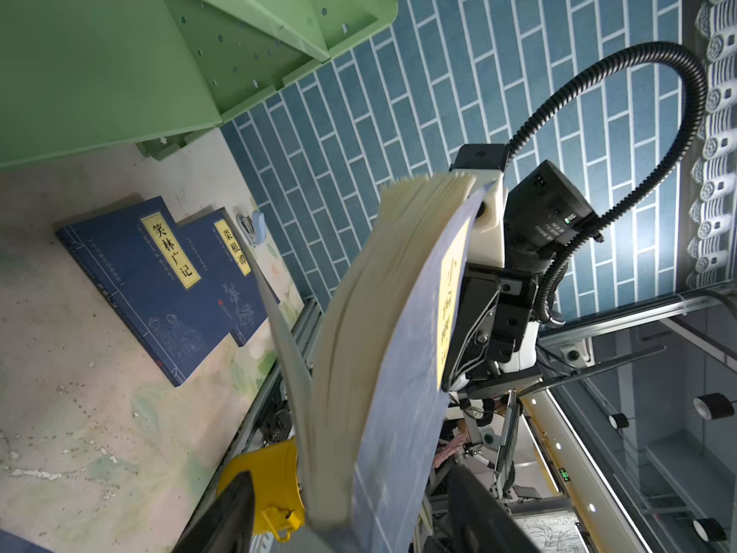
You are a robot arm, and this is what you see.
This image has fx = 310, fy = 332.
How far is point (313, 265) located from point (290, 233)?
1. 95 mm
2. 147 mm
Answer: 1
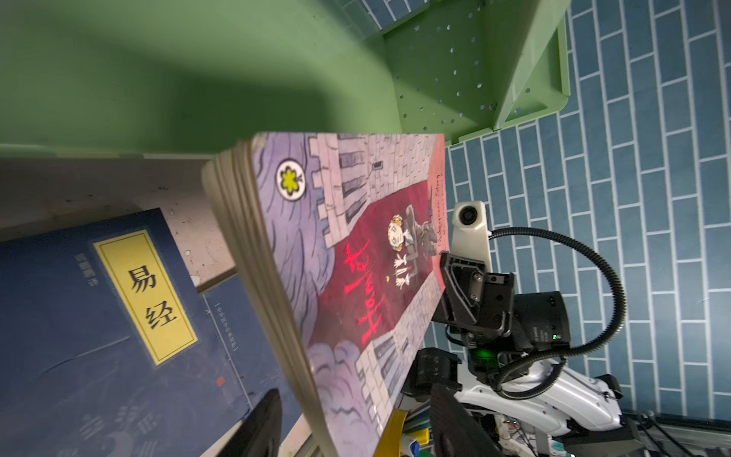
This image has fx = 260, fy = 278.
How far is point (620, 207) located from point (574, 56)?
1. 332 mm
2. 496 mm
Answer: 1
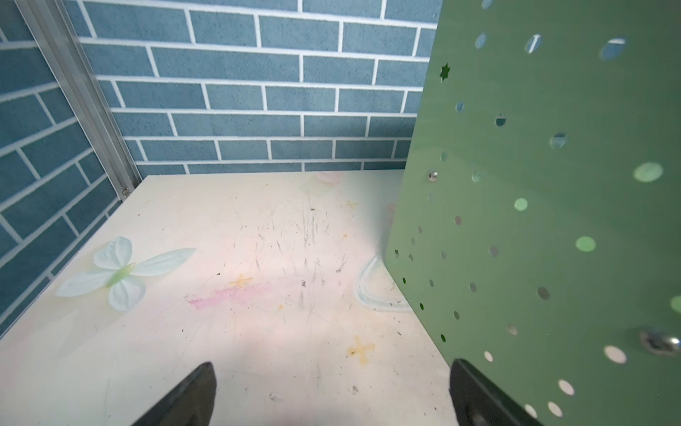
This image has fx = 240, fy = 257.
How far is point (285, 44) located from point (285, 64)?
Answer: 24 mm
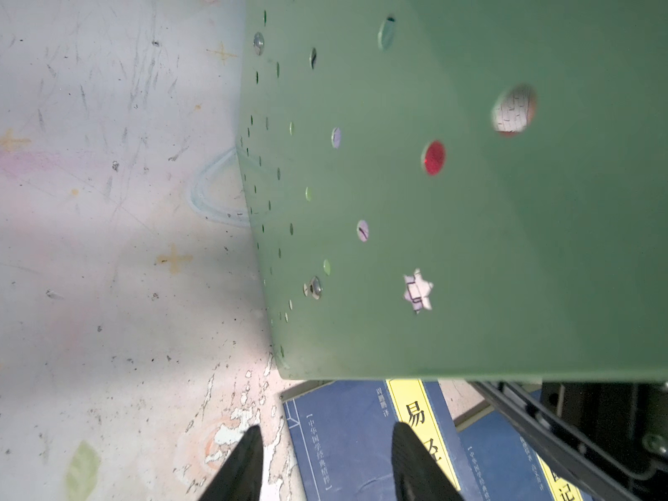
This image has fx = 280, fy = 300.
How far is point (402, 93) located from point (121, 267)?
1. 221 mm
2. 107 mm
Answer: 1
